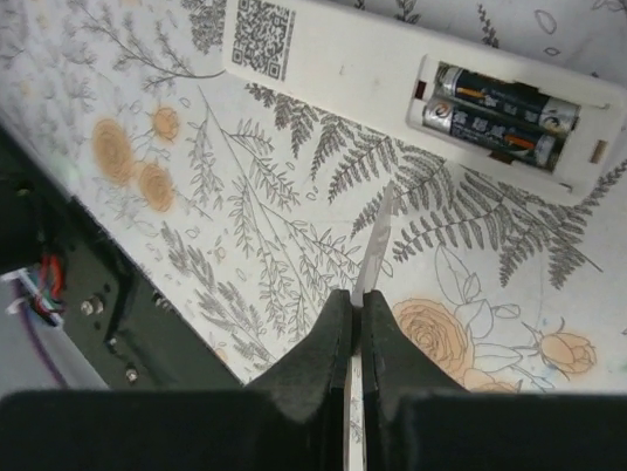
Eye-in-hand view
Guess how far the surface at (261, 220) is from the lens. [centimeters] 25 cm
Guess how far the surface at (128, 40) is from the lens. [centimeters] 27 cm
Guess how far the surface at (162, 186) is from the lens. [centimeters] 29 cm
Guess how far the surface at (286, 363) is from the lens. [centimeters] 9 cm
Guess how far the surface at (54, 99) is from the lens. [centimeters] 33 cm
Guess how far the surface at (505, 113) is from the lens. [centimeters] 15 cm
